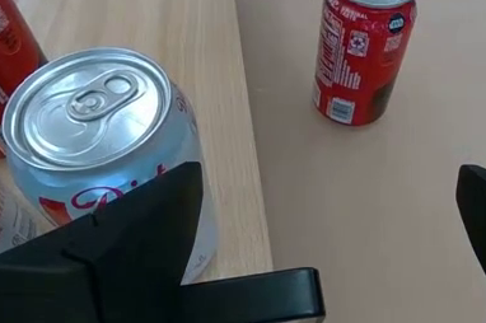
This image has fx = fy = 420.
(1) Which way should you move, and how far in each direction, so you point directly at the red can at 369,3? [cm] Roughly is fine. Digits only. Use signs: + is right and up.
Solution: +4, +3
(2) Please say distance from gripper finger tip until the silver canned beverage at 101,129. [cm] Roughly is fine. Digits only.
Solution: 8
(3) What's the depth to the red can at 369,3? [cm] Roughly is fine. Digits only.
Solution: 27
